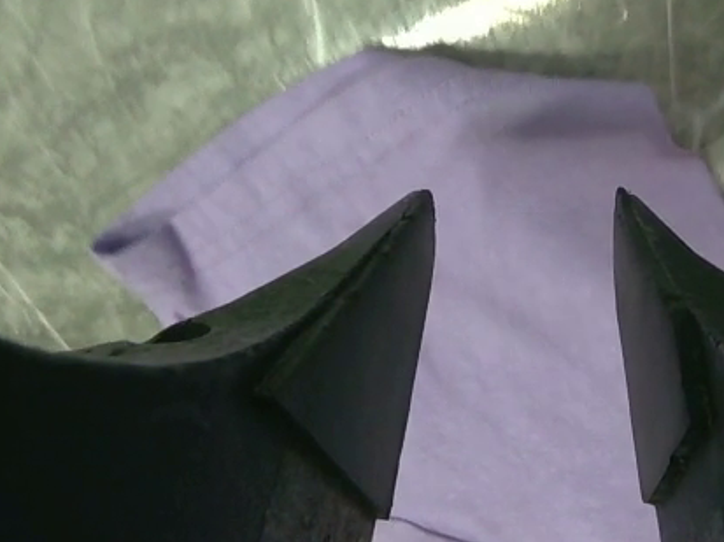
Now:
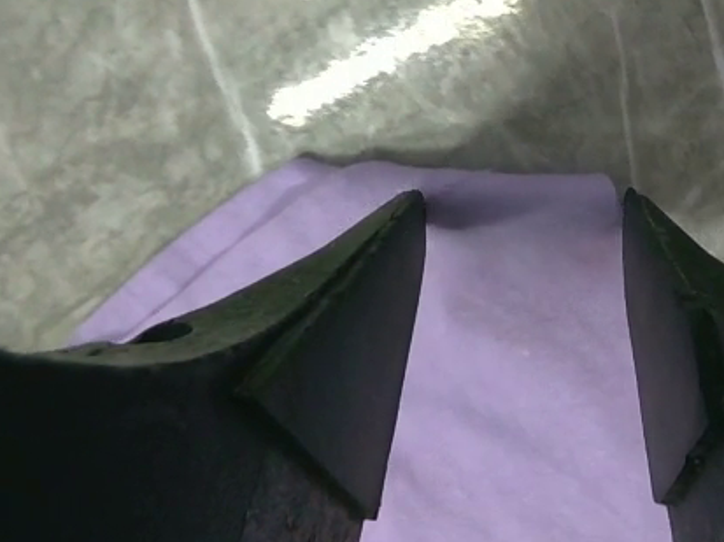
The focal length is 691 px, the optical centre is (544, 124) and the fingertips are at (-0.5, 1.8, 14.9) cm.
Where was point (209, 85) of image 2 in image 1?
out of view
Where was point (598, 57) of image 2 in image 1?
out of view
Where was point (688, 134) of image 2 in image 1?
out of view
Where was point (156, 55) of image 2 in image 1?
out of view
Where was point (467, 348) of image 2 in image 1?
[499, 240]
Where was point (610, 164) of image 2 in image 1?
[652, 62]
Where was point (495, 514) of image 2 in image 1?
[506, 408]
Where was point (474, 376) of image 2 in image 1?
[502, 268]
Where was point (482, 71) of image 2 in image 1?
out of view
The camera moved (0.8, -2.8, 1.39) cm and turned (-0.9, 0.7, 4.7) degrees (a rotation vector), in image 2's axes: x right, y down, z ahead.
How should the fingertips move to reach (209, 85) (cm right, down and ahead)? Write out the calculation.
Match in image 1: out of view, so can't triangulate
Estimated depth ≈ 16.7 cm
Right of the camera = (x - centre x) × depth / focal length = (209 - 544) × 16.7 / 691 = -8.1 cm
Down from the camera = (y - centre y) × depth / focal length = (85 - 124) × 16.7 / 691 = -0.9 cm
From the fingertips = (right, down, depth) - fingertips = (-8.1, -0.9, 16.7) - (-0.5, 1.8, 14.9) = (-7.6, -2.7, 1.8) cm
Between the fingers? no
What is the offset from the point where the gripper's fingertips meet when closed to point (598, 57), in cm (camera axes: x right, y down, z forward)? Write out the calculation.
Match in image 1: out of view, so can't triangulate
Estimated depth ≈ 14.4 cm
Right of the camera = (x - centre x) × depth / focal length = (598 - 544) × 14.4 / 691 = 1.1 cm
Down from the camera = (y - centre y) × depth / focal length = (57 - 124) × 14.4 / 691 = -1.4 cm
From the fingertips = (right, down, depth) - fingertips = (1.1, -1.4, 14.4) - (-0.5, 1.8, 14.9) = (1.6, -3.2, -0.5) cm
Between the fingers? no
